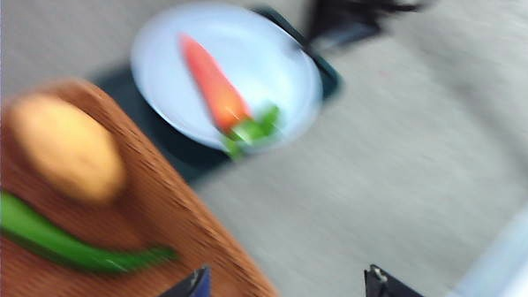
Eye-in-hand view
1. Suppose an object were set at the exact midpoint of the carrot and the green chili pepper at <24, 224>. Would it show up left of the carrot in the image?
yes
2. If I'm facing the camera, should I look to my left or right of the round yellow-orange potato to find the carrot?
left
3. If each object's y is its pixel distance from the top edge of the image, which is nearer zero, the round yellow-orange potato or the green chili pepper at <24, 224>?
the round yellow-orange potato
4. Does the round yellow-orange potato come after or before the image centre in a right-to-left scan?
after
